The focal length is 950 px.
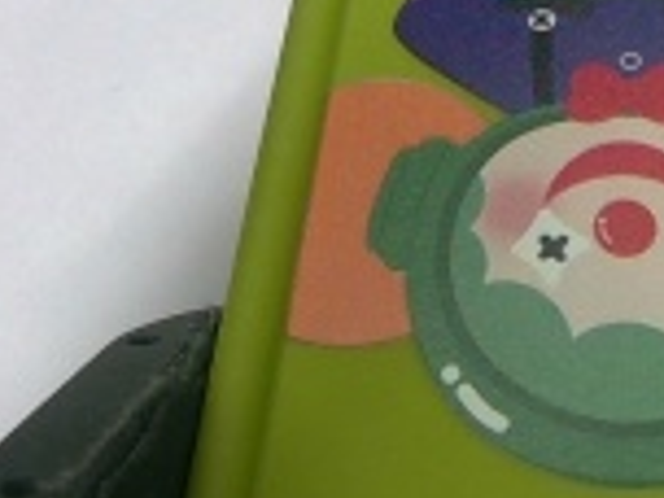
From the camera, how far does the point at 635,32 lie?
87 millimetres

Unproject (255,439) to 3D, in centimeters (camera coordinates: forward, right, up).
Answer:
(7.8, -0.6, -1.5)

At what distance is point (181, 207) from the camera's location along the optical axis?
203 millimetres

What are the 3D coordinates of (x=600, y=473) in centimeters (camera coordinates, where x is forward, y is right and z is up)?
(7.0, 2.1, -1.7)

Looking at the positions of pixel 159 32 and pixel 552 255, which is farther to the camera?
pixel 159 32

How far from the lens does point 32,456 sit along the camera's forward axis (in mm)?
70

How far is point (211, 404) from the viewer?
0.08m

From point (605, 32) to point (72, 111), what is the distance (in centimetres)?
15.2

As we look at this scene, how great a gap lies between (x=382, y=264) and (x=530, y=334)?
15mm

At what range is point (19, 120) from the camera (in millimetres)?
219

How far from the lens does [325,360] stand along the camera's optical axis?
0.08 m

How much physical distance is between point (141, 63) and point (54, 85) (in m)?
0.02

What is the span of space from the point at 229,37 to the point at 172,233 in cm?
4.8

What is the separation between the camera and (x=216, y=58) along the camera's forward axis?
21.6 cm

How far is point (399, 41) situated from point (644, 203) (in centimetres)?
3.0

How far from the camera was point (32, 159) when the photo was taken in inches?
8.43

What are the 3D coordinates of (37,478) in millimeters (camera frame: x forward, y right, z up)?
(66, -19, -15)

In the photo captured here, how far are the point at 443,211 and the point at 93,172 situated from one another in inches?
5.47

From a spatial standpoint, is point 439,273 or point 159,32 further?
point 159,32

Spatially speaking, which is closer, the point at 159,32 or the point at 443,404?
the point at 443,404

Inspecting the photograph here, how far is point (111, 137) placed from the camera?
0.21m
